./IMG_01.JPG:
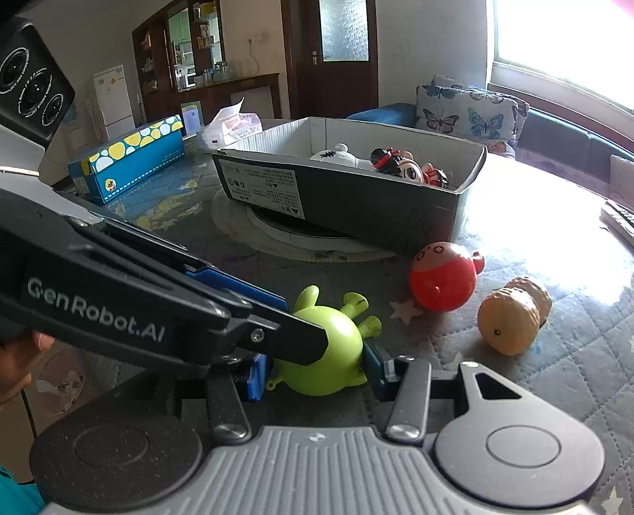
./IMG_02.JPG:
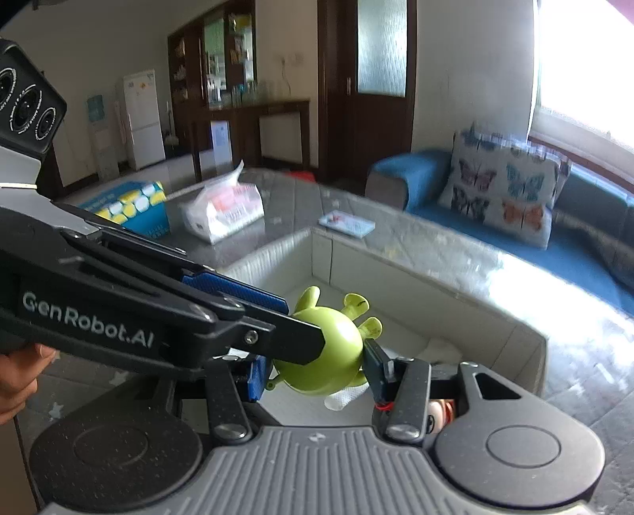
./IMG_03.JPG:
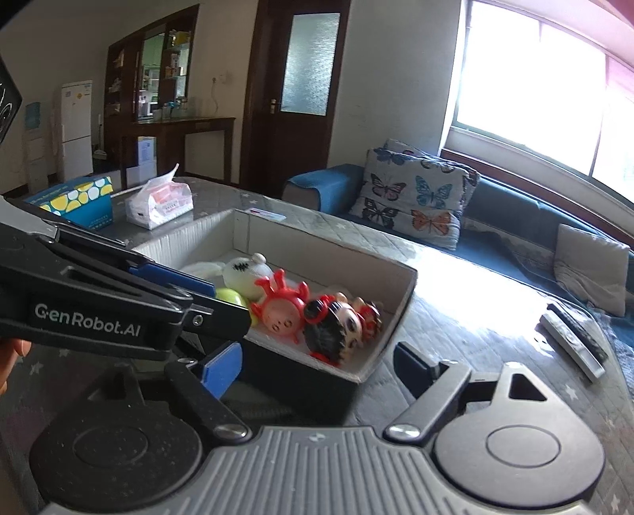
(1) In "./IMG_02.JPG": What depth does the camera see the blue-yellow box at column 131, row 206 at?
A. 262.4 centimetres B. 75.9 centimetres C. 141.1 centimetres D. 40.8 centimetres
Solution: D
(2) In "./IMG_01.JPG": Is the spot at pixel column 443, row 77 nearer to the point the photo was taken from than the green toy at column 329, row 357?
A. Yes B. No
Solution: B
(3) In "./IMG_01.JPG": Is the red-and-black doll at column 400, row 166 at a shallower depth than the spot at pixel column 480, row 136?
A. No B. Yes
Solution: B
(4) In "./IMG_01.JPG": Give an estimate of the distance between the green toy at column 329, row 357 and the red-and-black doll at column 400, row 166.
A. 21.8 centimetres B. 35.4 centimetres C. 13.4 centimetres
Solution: A
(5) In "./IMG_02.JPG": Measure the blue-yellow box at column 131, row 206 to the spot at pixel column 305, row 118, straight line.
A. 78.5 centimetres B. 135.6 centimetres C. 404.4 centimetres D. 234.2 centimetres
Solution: D
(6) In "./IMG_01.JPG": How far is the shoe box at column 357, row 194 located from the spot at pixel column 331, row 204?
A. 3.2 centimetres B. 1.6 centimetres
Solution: A
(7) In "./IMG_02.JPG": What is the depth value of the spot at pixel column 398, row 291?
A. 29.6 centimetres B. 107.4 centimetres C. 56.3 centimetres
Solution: A
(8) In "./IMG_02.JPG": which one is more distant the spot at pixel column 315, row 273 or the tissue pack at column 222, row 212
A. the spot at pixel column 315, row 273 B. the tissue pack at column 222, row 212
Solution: B
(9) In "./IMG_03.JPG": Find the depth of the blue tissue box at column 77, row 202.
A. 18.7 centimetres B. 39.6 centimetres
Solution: B
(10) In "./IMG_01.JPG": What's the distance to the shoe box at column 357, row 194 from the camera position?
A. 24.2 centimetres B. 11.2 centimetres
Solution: A
